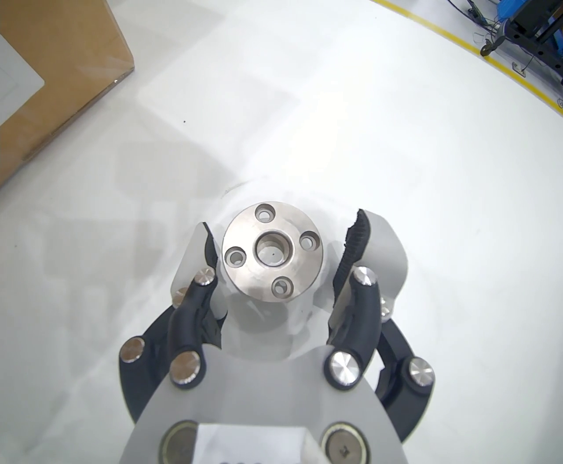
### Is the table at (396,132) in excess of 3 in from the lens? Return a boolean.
true

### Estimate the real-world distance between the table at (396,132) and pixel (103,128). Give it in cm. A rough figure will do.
roughly 25 cm

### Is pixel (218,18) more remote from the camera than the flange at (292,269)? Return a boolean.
true

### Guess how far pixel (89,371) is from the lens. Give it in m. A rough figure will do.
roughly 0.12 m

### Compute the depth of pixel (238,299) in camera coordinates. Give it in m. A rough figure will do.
roughly 0.14 m

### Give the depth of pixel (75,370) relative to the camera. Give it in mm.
roughly 123 mm

